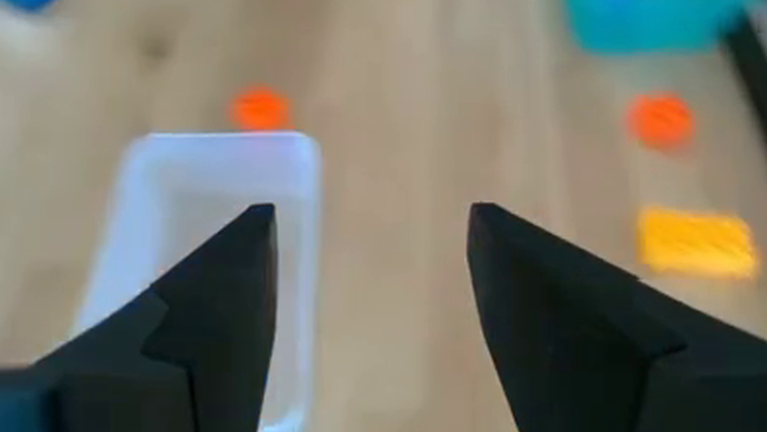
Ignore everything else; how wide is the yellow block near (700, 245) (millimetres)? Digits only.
37
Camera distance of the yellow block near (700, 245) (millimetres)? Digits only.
399
